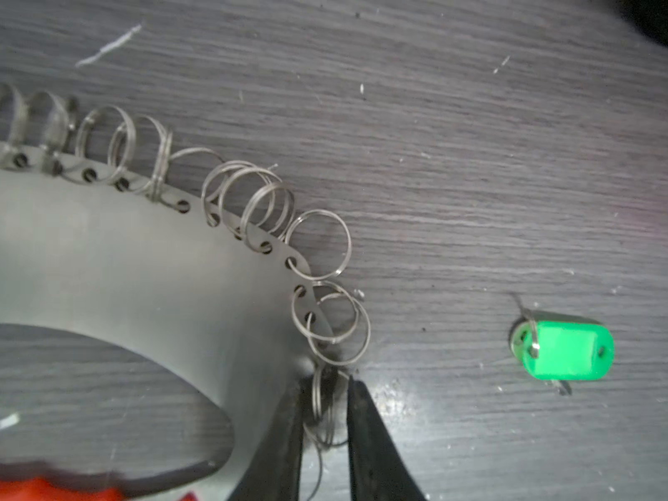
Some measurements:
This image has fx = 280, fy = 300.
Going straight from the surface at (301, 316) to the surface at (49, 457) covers 92 millimeters.
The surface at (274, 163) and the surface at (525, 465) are 158 millimeters apart.
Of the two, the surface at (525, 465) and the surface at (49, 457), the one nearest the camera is the surface at (49, 457).
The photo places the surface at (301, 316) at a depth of 100 millimeters.
